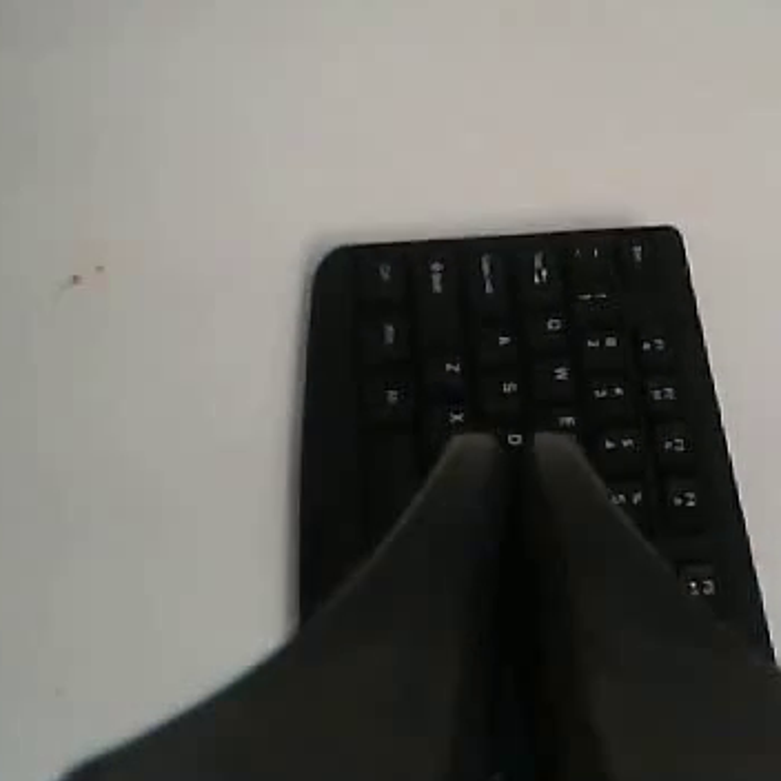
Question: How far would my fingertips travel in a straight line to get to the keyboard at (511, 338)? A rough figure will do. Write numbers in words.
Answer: Twenty-seven centimetres.

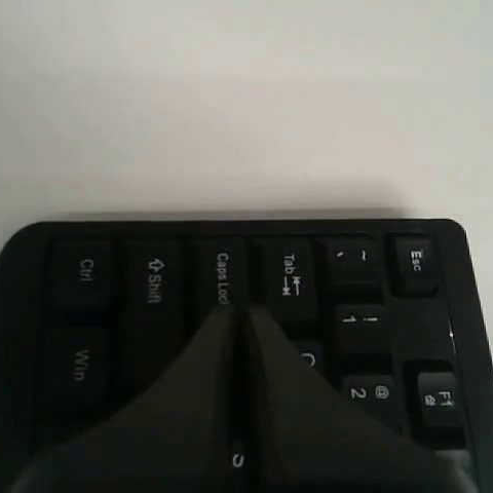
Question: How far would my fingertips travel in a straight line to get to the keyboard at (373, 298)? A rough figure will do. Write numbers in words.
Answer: Five centimetres.

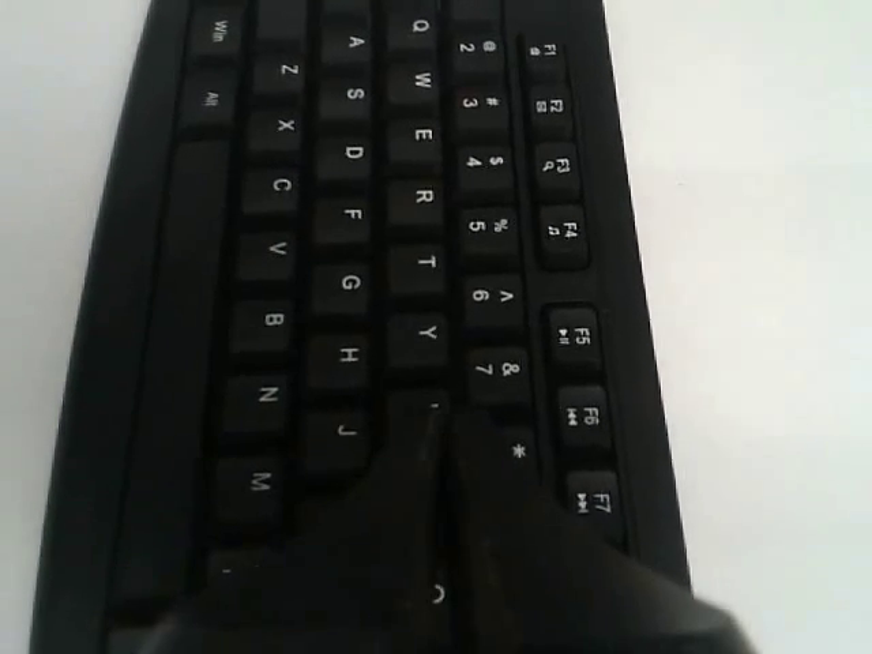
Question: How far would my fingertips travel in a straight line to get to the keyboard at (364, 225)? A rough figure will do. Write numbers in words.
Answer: Eight centimetres.

